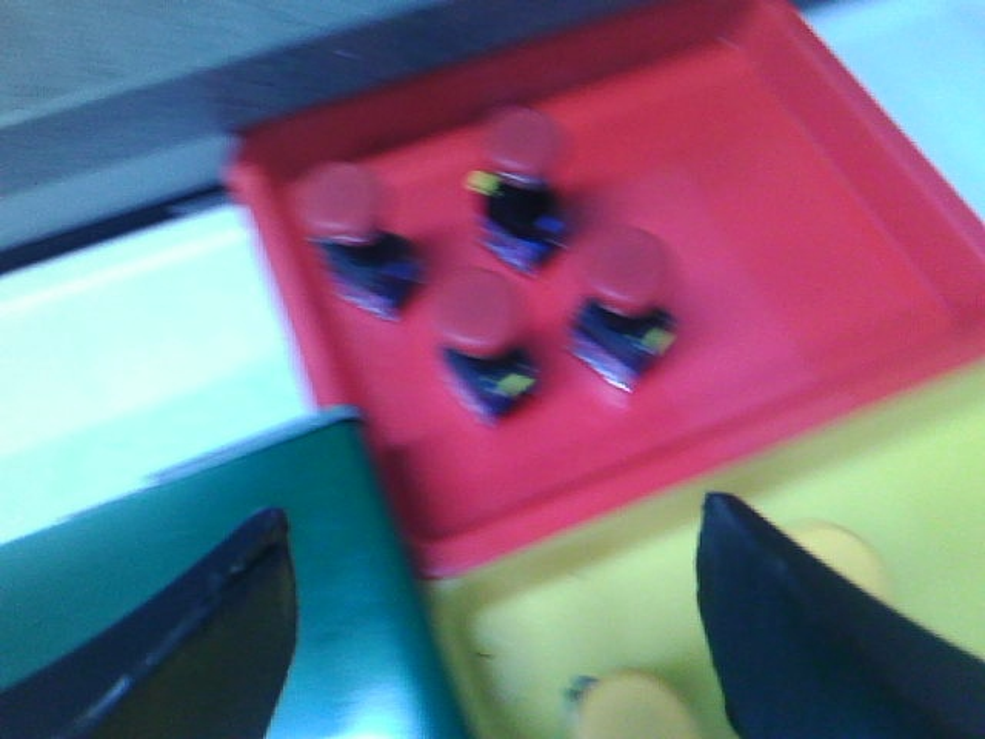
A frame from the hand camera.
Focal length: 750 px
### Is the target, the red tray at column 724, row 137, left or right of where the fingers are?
The red tray at column 724, row 137 lies to the gripper's right.

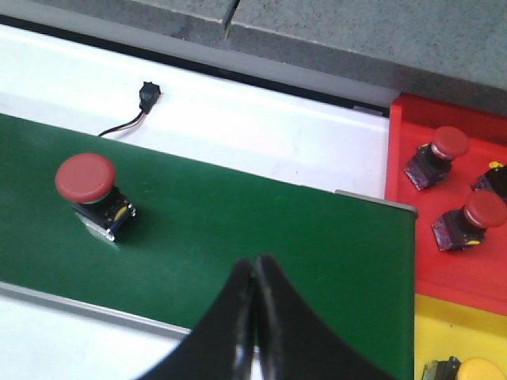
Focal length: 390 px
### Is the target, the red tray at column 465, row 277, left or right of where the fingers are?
The red tray at column 465, row 277 lies to the gripper's right.

